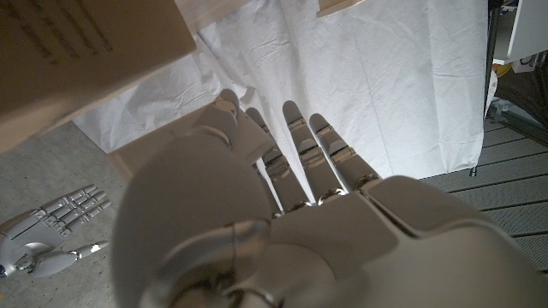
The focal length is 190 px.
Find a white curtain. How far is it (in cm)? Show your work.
Position in the image: (377, 94)
Edge pixels: (122, 94), (482, 94)
Span in the image = 482 - 122 = 360 px
Real span ~ 137.7 cm
Depth = focal length * real span / span in the image = 190 * 137.7 / 360 = 72.7 cm
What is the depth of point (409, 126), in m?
0.75
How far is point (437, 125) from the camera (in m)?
0.73
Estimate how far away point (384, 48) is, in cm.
62.3
